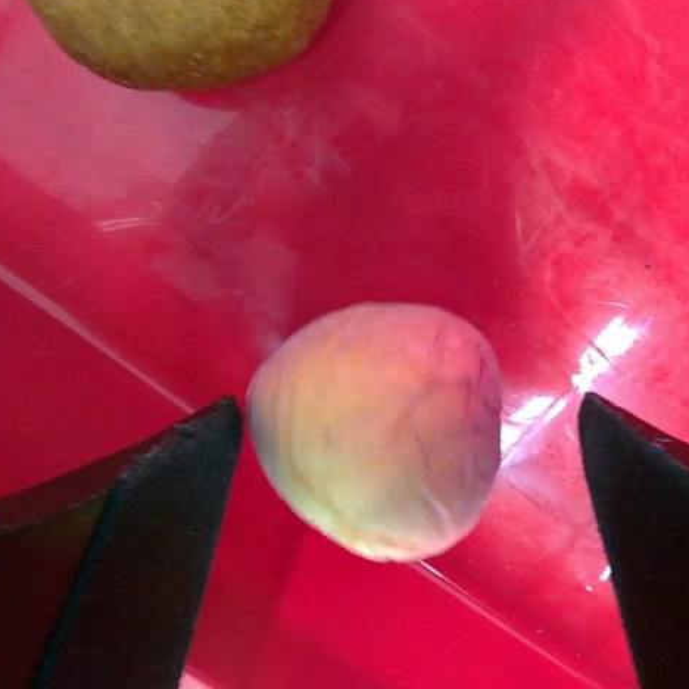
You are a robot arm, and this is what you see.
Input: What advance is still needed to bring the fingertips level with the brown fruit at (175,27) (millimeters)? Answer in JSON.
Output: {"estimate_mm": 39}
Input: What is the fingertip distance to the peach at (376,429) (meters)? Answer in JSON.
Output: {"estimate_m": 0.023}
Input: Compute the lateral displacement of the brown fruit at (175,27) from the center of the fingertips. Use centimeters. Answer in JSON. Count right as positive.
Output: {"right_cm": -4.5}
